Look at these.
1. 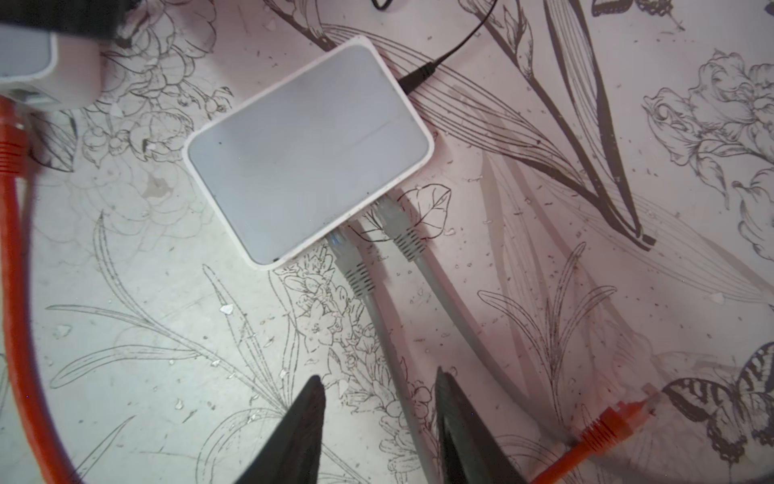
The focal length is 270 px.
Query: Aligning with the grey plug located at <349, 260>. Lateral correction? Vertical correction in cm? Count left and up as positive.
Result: (1.3, 1.5)
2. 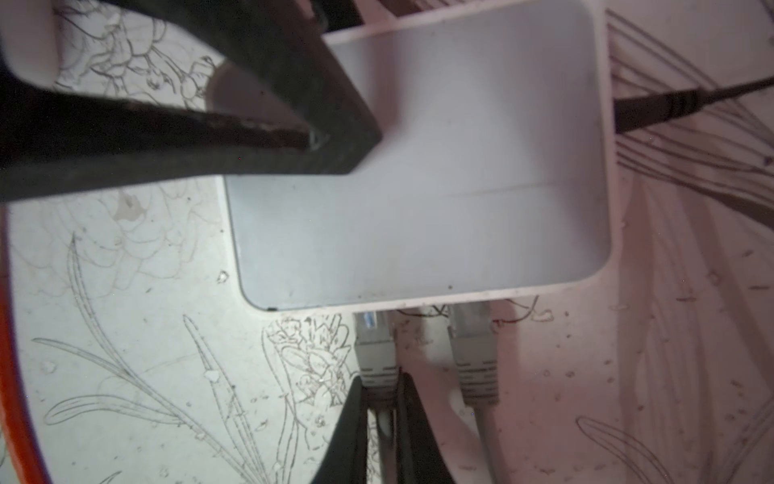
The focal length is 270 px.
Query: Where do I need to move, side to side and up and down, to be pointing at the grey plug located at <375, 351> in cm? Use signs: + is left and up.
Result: (0.0, 2.0)
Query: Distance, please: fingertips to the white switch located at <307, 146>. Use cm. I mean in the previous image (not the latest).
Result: 10.1
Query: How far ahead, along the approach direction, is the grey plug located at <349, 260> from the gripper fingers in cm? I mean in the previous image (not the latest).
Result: 5.5
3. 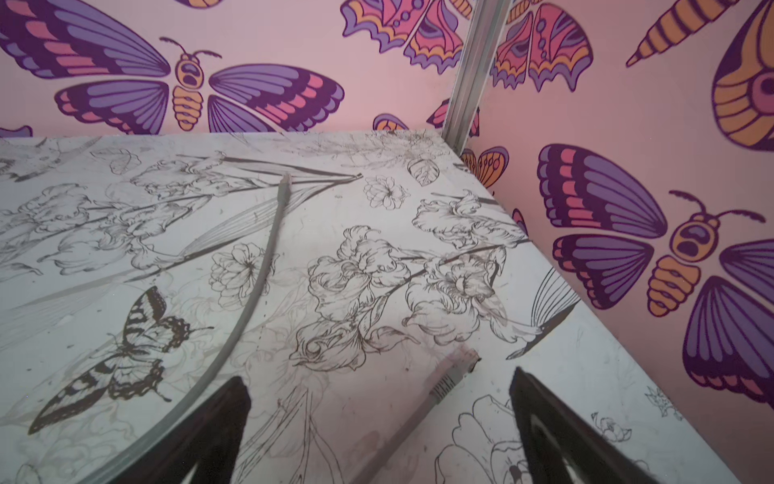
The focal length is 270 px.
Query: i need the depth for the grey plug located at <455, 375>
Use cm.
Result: 18.0
